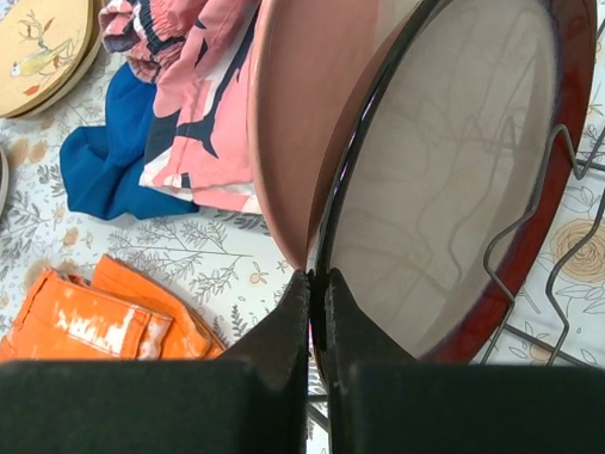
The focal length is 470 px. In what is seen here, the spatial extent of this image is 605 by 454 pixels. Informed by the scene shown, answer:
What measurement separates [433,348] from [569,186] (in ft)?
0.457

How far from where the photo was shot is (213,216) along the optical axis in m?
0.408

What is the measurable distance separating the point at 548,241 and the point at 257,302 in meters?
0.209

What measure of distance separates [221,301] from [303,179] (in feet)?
0.723

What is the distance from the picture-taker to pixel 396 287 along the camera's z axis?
19.7cm

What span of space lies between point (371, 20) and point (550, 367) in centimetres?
17.8

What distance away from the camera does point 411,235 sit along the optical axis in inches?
7.71

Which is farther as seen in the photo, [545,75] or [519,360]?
[519,360]

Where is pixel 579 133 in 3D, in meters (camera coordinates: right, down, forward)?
(0.151, -0.051, 0.246)

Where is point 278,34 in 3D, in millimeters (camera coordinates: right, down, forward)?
(-8, -66, 160)

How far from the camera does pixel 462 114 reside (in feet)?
0.630

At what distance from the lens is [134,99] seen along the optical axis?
411mm

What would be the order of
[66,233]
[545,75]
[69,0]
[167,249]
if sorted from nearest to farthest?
[545,75] → [167,249] → [66,233] → [69,0]

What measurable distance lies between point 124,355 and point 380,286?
239 mm

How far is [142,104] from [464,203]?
0.298m

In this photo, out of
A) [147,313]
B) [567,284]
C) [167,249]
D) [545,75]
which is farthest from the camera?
[167,249]

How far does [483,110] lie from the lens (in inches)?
7.87

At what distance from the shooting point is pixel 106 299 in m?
0.389

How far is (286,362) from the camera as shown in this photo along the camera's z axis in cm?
7.8

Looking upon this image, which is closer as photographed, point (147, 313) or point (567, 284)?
point (567, 284)

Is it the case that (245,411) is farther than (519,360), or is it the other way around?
(519,360)

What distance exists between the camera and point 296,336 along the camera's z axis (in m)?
0.092

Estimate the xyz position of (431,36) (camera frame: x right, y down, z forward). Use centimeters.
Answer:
(4.6, -6.9, 16.5)
